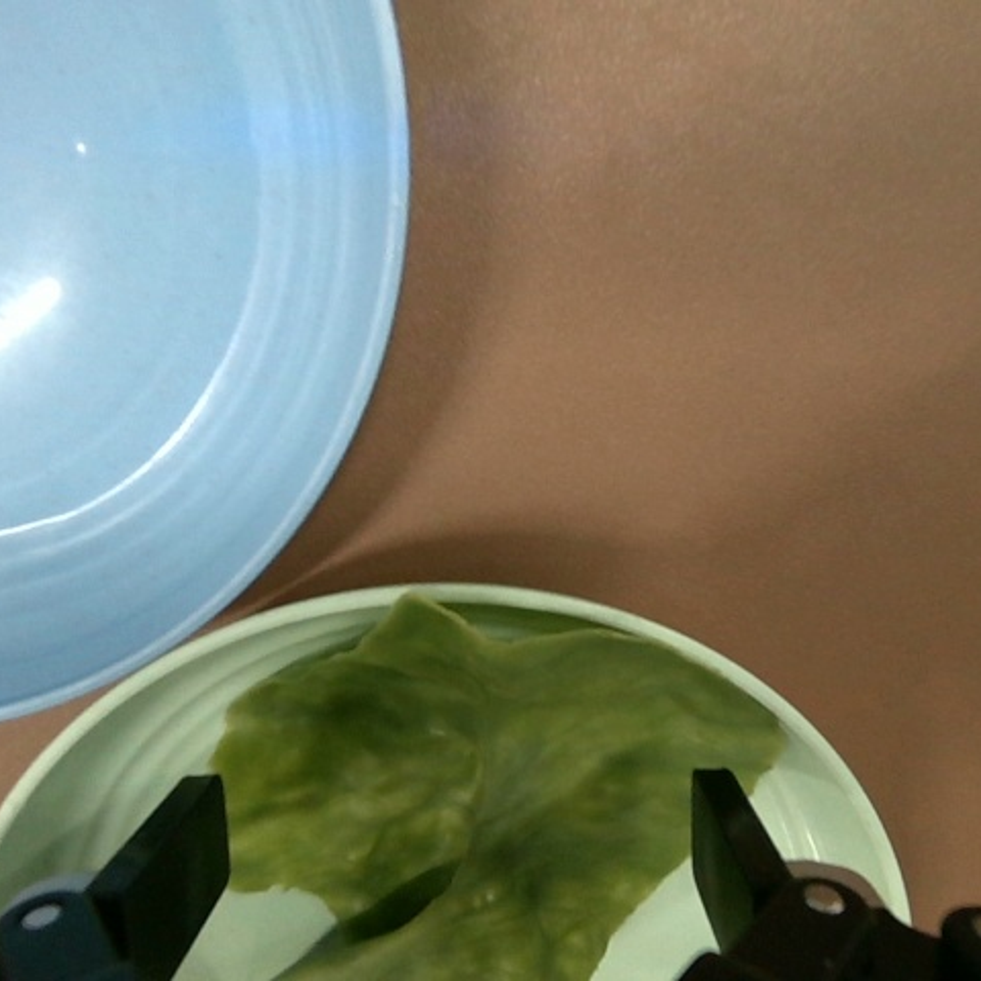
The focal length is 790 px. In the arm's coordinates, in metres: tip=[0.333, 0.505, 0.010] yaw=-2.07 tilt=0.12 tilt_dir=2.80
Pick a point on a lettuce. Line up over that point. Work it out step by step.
Lettuce: at (489, 787)
Where the gripper would land: (462, 771)
Gap right in the picture ≈ 0.006 m
Gap up in the picture ≈ -0.005 m
Picture right, in the arm's axes = (cos(yaw), sin(yaw)) = (cos(-2.07), sin(-2.07)) = (-0.479, -0.878)
Picture up, in the arm's axes = (-sin(yaw), cos(yaw)) = (0.878, -0.479)
Move = gap right * picture right + gap up * picture up = 0.006 * (-0.479, -0.878) + (-0.005) * (0.878, -0.479) = (-0.007, -0.003) m
Target = tip + move = (0.333, 0.505) + (-0.007, -0.003) = (0.326, 0.502) m
Length of the move = sqrt((-0.007)^2 + (-0.003)^2) = 0.008 m
Lined up already (within 0.02 m)? 0.008 < 0.02, so yes
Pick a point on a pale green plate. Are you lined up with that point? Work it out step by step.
Pale green plate: at (816, 746)
Where the gripper would land: (462, 771)
Gap right in the picture ≈ 0.069 m
Gap up in the picture ≈ 0.013 m
Picture right, in the arm's axes = (cos(yaw), sin(yaw)) = (cos(-2.07), sin(-2.07)) = (-0.479, -0.878)
Picture up, in the arm's axes = (-sin(yaw), cos(yaw)) = (0.878, -0.479)
Move = gap right * picture right + gap up * picture up = 0.069 * (-0.479, -0.878) + 0.013 * (0.878, -0.479) = (-0.022, -0.067) m
Target = tip + move = (0.333, 0.505) + (-0.022, -0.067) = (0.311, 0.438) m
Length of the move = sqrt((-0.022)^2 + (-0.067)^2) = 0.071 m
Lined up (within 0.02 m)? 0.071 >= 0.02, so no
